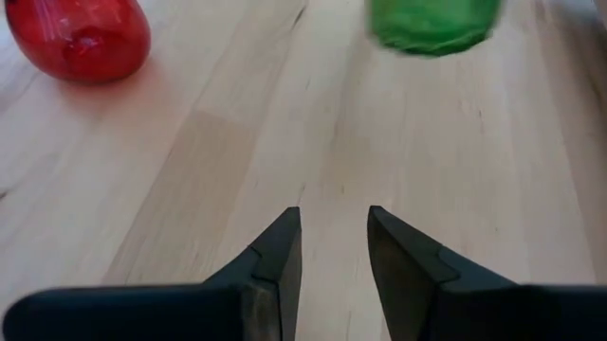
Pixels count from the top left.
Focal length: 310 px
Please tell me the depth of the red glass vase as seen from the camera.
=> 17.3 cm
